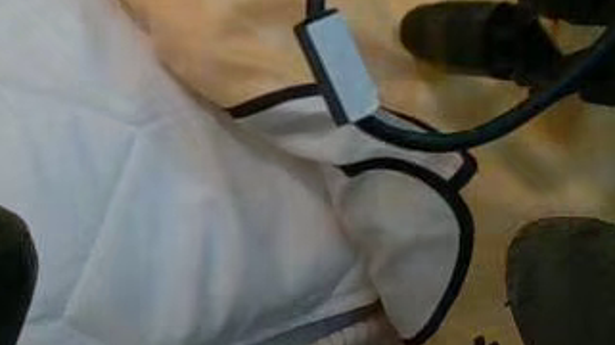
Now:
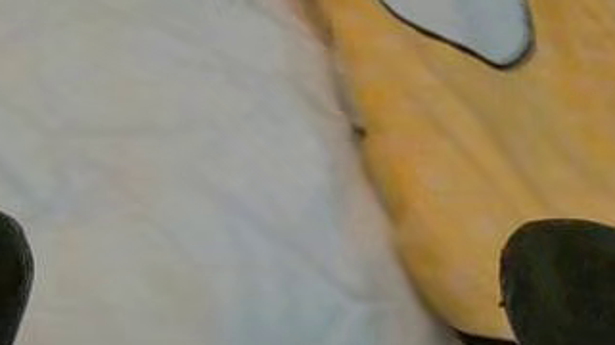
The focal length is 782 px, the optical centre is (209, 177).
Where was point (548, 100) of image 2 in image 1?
out of view
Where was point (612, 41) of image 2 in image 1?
out of view
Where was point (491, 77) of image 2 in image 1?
out of view
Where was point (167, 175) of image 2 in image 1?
out of view
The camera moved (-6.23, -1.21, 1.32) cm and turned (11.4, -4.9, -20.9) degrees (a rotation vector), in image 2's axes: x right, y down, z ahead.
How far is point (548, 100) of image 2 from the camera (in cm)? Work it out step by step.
Same point in image 1: out of view, so can't triangulate
Estimated depth ≈ 39.0 cm
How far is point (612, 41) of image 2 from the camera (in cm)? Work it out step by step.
Same point in image 1: out of view, so can't triangulate
Estimated depth ≈ 44.9 cm
